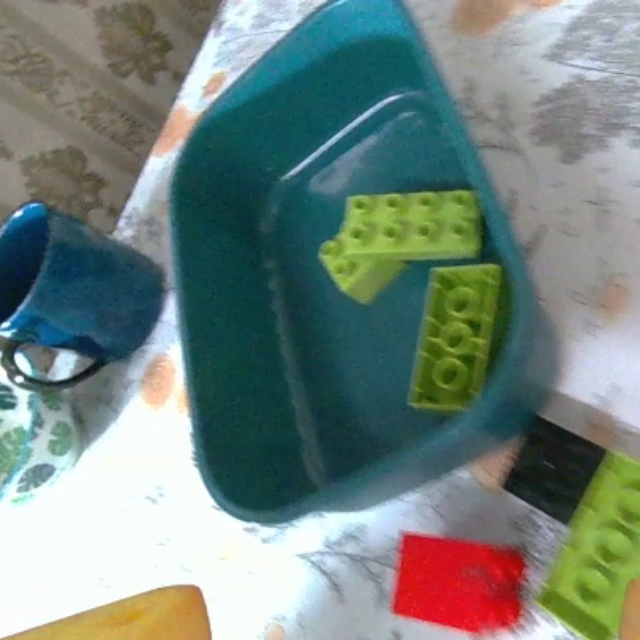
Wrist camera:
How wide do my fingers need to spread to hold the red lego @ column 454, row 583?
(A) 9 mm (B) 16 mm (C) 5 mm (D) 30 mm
(D) 30 mm

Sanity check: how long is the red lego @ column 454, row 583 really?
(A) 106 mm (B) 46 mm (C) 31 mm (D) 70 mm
(B) 46 mm

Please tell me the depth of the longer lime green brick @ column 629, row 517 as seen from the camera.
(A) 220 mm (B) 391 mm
(A) 220 mm

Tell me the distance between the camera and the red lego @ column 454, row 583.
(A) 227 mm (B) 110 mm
(A) 227 mm

